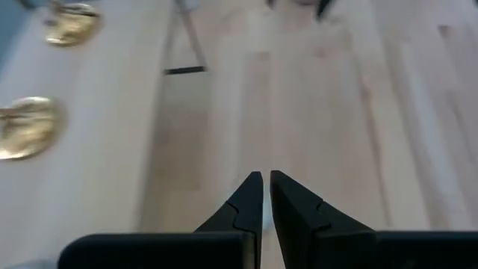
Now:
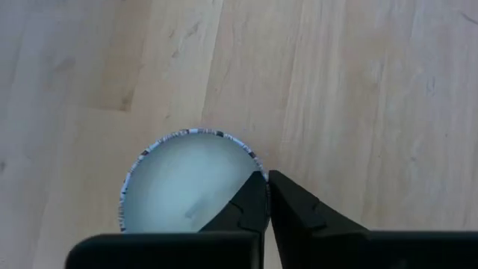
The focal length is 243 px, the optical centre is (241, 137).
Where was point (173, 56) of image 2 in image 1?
[219, 162]
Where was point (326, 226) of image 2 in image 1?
on the gripper
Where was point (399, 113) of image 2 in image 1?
[313, 175]
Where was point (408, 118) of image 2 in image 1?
[317, 177]
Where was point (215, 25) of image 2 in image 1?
[236, 148]
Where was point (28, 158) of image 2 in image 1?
[150, 215]
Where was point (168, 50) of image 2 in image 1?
[217, 160]
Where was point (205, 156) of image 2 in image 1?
hidden
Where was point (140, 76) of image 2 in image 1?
[205, 172]
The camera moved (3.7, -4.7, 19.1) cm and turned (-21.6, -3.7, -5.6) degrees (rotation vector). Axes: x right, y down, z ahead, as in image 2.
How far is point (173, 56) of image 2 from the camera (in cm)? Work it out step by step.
In image 1: (219, 162)
Lens distortion: small
With the camera's turn undone = (219, 162) rotated by (21.6, 3.7, 5.6) degrees = (237, 67)
Disparity in x = 237 − 173 = 64 px
Pixels from centre = 237 − 241 = -4 px
Depth = (focal length × move right − pixels from centre × move ahead) / disparity = (243 × 3.7 − (-4) × 19.1) / 64 = (899.1 − (-76.4)) / 64 = 975.5 / 64 = 15.2 cm
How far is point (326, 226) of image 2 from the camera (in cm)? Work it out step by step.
In image 1: it moves with the camera, so can't triangulate
Depth ≈ 6.0 cm
